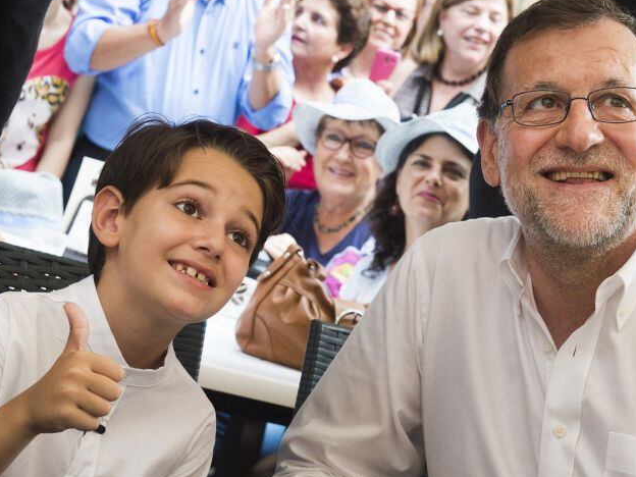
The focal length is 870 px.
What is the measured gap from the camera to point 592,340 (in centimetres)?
130

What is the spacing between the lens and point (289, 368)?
7.69ft

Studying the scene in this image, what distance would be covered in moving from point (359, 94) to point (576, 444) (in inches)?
89.3

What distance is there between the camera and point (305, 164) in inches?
132

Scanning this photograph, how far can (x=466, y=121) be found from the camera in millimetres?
3294

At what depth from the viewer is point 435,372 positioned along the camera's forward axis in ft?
4.80

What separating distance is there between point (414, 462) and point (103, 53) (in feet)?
7.19

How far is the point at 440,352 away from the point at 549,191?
0.33 meters

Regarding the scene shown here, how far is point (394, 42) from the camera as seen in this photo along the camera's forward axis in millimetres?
3385

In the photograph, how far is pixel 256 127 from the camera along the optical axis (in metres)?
3.24

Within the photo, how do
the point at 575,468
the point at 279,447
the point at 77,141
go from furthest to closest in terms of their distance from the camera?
the point at 77,141 > the point at 279,447 > the point at 575,468

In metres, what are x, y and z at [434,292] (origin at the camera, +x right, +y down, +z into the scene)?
(0.20, 0.09, 1.51)

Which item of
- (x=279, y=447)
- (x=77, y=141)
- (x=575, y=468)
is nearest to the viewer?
(x=575, y=468)

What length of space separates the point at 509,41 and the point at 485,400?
2.11 feet

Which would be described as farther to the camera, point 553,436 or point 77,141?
point 77,141

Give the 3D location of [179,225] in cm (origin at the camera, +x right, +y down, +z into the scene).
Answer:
(-21, -2, 133)

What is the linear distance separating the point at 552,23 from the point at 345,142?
1.93 m

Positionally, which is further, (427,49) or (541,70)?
(427,49)

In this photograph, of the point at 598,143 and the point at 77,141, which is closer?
the point at 598,143

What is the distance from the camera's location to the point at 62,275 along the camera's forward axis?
1562 mm

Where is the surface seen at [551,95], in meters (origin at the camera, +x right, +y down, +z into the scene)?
(0.38, -0.23, 1.42)

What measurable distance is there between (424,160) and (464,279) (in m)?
1.88

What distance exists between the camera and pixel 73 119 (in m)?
3.16
